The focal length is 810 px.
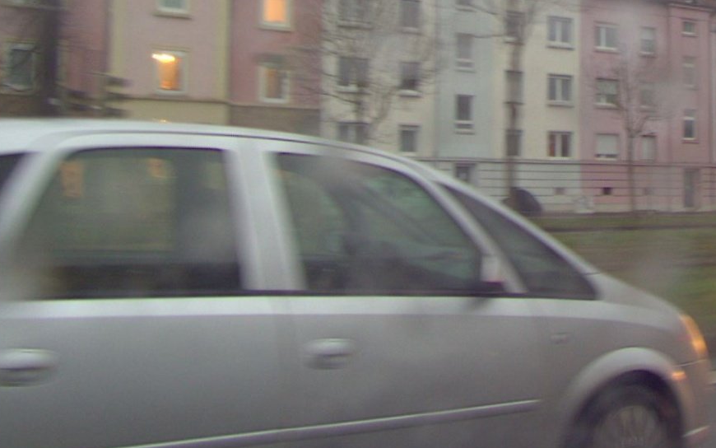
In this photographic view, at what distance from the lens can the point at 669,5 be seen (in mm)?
45526

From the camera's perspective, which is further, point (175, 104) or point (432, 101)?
point (432, 101)

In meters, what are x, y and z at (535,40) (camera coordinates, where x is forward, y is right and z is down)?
(43.06, 9.67, -9.63)

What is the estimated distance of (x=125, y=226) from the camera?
2.73 meters

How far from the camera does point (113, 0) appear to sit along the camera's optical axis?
3564 centimetres

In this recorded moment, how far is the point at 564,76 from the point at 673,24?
8130 mm

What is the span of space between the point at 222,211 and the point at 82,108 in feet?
43.4

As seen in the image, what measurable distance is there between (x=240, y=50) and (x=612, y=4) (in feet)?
70.2

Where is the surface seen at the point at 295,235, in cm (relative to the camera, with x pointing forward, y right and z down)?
(287, -21, 3)

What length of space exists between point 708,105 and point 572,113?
10.1 metres

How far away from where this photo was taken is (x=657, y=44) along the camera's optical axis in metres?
45.7

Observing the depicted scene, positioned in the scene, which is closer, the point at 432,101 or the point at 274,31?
the point at 274,31

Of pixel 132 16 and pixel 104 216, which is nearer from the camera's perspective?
pixel 104 216

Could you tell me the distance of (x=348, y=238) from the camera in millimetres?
2969

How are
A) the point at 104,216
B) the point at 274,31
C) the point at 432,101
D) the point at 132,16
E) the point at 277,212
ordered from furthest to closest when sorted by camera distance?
the point at 432,101 > the point at 274,31 > the point at 132,16 > the point at 277,212 > the point at 104,216

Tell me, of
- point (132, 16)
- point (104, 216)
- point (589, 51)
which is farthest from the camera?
point (589, 51)

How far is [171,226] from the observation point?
9.02 ft

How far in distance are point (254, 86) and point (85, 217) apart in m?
36.6

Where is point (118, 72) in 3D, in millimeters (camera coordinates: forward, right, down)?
(35839, -9935, -6213)

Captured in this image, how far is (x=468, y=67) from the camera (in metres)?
41.6

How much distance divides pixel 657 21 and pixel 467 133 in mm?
14648

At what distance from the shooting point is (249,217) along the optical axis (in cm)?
294

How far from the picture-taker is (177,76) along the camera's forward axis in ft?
120
